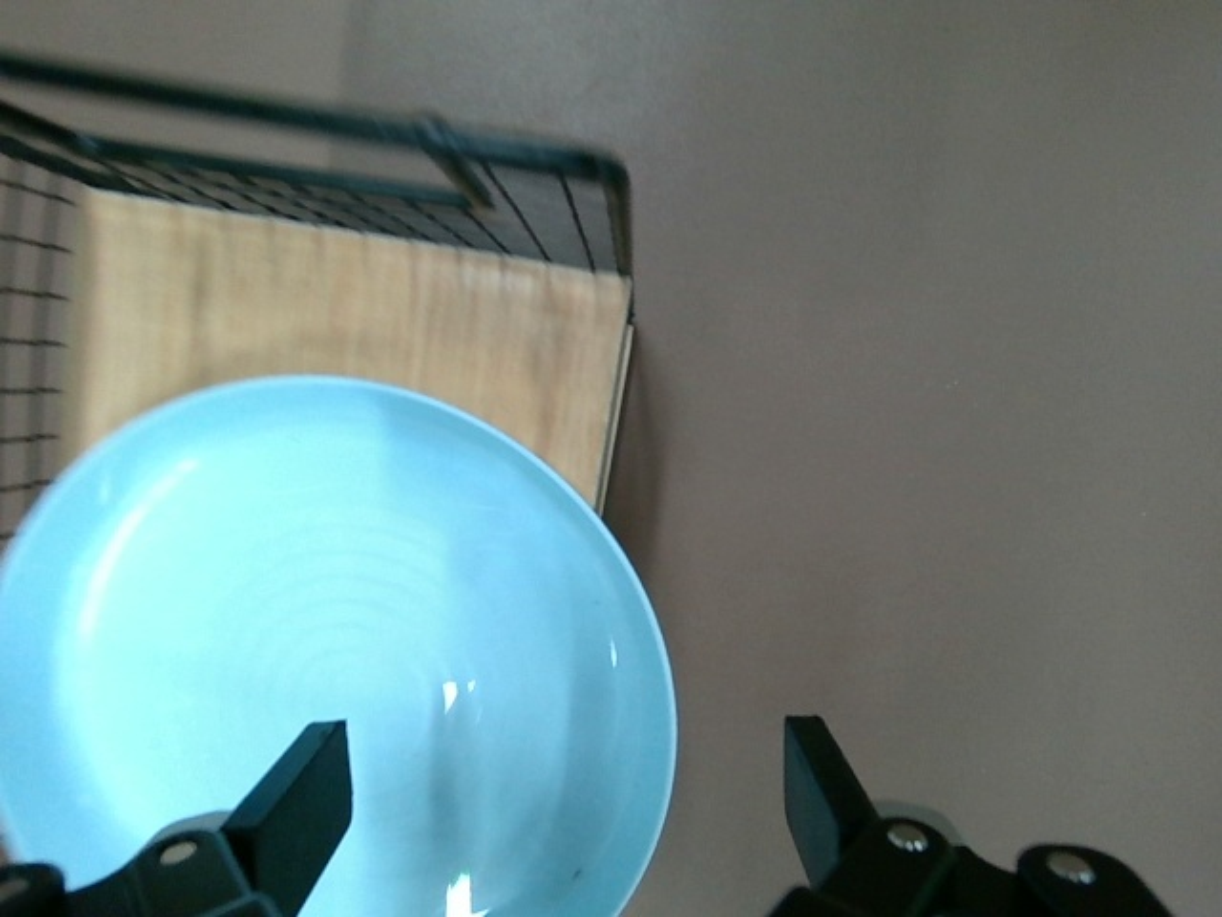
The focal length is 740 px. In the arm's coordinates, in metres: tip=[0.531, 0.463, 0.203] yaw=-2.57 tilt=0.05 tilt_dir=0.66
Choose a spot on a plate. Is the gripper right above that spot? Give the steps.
Plate: at (323, 614)
Going straight down, the gripper lands at: (581, 663)
Error right in the picture ≈ -0.071 m
Error up in the picture ≈ 0.013 m
Picture right, in the arm's axes = (cos(yaw), sin(yaw)) = (cos(-2.57), sin(-2.57)) = (-0.841, -0.541)
Picture up, in the arm's axes = (-sin(yaw), cos(yaw)) = (0.541, -0.841)
Move = error right × picture right + error up × picture up = -0.071 × (-0.841, -0.541) + 0.013 × (0.541, -0.841) = (0.067, 0.027) m
Goal = tip + move = (0.531, 0.463) + (0.067, 0.027) = (0.598, 0.490) m
Distance to move = √(0.067² + 0.027²) = 0.072 m
Lined up (within 0.02 m)? 0.072 ≥ 0.02, so no
